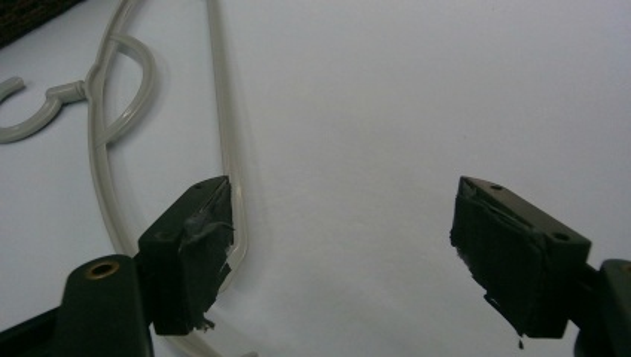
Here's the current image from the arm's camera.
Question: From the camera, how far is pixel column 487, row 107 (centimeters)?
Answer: 22.5 centimeters

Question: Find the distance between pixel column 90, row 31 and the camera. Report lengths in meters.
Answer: 0.288 meters

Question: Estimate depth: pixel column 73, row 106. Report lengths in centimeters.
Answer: 24.1 centimeters

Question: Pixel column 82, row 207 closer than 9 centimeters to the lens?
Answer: no

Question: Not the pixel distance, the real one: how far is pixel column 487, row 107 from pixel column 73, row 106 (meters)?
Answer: 0.302 meters

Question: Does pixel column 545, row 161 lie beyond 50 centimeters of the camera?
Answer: no

